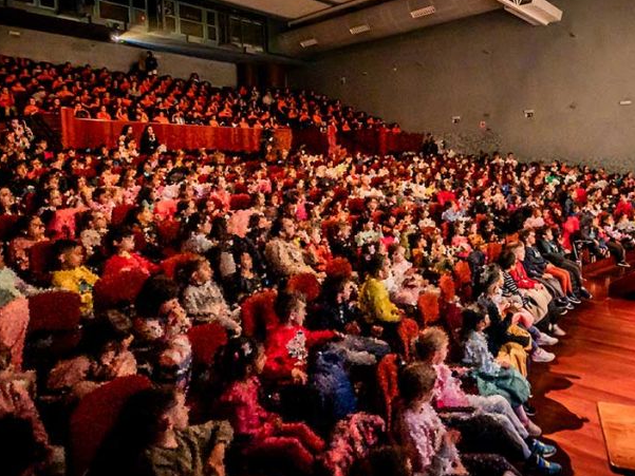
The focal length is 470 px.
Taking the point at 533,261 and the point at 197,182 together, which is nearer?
the point at 533,261

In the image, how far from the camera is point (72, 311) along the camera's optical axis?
1.96 metres

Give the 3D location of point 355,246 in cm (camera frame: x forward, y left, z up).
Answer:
(330, -28, -6)

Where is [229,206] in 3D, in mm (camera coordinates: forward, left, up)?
(4103, 701, 275)

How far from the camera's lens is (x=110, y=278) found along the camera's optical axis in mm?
2128

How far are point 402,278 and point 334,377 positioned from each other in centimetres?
122

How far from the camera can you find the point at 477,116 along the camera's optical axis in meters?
7.86

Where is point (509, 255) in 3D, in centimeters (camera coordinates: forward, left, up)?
(261, -113, -11)

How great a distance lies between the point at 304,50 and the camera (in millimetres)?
9964

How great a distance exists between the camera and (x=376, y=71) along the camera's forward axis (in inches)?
375

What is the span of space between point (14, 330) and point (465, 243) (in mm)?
2613

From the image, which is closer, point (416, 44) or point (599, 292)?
point (599, 292)

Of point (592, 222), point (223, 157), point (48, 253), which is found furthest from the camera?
point (223, 157)

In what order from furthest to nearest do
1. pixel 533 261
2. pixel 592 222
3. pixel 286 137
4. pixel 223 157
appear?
pixel 286 137
pixel 223 157
pixel 592 222
pixel 533 261

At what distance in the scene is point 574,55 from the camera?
21.0ft

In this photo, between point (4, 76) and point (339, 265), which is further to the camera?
point (4, 76)

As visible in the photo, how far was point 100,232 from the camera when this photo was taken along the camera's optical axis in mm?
3130

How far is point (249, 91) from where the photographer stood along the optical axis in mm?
9664

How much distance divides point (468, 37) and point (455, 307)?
7104 millimetres

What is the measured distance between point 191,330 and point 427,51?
8155 millimetres

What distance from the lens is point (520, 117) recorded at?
7232 mm

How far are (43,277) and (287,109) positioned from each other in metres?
7.01

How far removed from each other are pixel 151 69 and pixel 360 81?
13.4 ft
